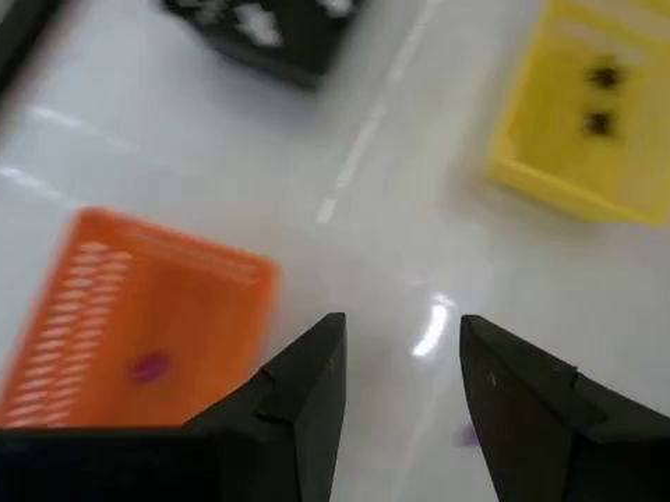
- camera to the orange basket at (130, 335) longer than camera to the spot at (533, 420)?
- yes
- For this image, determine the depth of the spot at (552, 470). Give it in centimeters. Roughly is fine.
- 6cm
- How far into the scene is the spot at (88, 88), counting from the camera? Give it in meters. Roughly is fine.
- 0.32m
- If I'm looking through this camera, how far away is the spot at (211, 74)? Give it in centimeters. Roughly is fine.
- 33cm
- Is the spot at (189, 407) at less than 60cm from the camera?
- yes
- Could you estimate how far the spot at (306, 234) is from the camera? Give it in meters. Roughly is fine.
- 0.31m
